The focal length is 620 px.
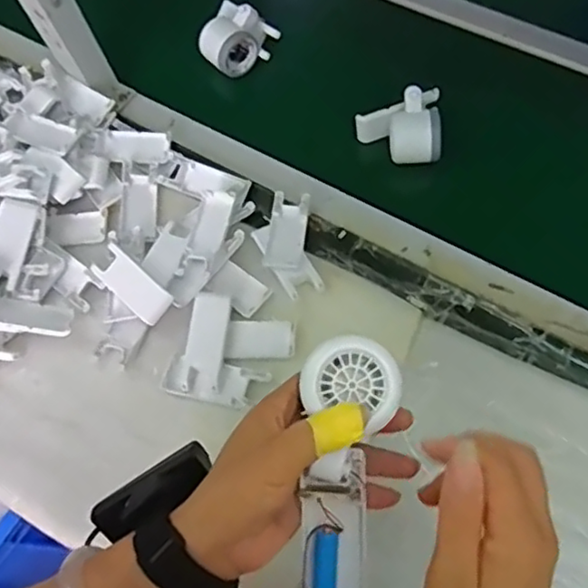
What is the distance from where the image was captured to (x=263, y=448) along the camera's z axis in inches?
13.43

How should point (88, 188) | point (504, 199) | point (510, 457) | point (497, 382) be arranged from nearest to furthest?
1. point (510, 457)
2. point (497, 382)
3. point (88, 188)
4. point (504, 199)

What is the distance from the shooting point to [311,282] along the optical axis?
641mm

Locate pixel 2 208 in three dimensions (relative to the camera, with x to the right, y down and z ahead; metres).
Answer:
(-0.308, -0.091, 0.678)

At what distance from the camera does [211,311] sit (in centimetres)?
64.0

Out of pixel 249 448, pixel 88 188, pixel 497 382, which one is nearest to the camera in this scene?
pixel 249 448

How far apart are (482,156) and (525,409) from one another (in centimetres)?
40.6

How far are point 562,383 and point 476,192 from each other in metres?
0.355

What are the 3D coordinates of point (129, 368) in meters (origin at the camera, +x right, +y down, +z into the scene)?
(-0.164, 0.074, 0.636)

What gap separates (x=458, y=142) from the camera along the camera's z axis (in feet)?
2.761

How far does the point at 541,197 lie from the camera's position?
821 millimetres

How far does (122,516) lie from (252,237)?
36.4 centimetres

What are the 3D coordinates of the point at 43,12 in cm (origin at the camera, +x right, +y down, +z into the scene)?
(-27.2, -30.7, 68.6)

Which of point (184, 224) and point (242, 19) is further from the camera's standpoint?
point (242, 19)

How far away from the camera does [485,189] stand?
84.7 cm

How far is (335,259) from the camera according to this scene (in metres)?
0.668

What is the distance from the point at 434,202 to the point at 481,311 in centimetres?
27.9

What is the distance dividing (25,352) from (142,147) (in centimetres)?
26.2

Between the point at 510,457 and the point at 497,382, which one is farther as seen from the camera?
the point at 497,382

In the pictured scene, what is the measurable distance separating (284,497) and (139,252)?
0.406 m

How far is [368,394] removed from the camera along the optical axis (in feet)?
1.130

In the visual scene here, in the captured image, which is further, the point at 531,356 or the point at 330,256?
the point at 330,256

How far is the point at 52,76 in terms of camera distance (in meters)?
0.761
